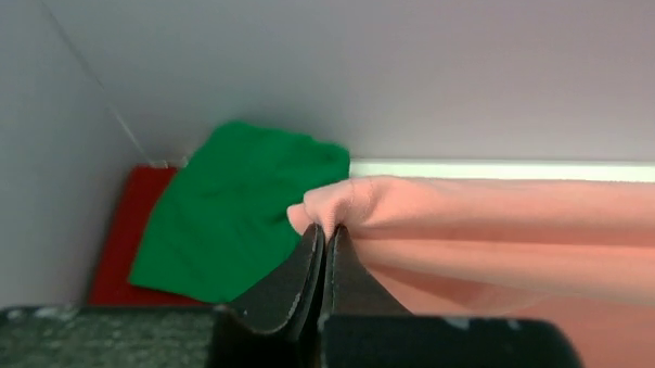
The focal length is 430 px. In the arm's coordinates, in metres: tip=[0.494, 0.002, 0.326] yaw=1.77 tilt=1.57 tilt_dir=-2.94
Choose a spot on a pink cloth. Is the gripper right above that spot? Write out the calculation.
Pink cloth: pixel (589, 256)
Spot straight below the gripper: (328, 233)
Offset right in the image ≈ 0.093 m
Offset up in the image ≈ -0.004 m
Image right, in the arm's axes = (cos(yaw), sin(yaw)) = (cos(1.77), sin(1.77)) = (-0.198, 0.980)
Image up, in the arm's axes = (-sin(yaw), cos(yaw)) = (-0.980, -0.198)
Move = offset right × image right + offset up × image up = 0.093 × (-0.198, 0.980) + (-0.004) × (-0.980, -0.198) = (-0.014, 0.092) m
Goal = tip + move = (0.494, 0.002) + (-0.014, 0.092) = (0.480, 0.094) m
Distance to move = √((-0.014)² + 0.092²) = 0.093 m
Lined up (within 0.02 m)? 0.093 ≥ 0.02, so no
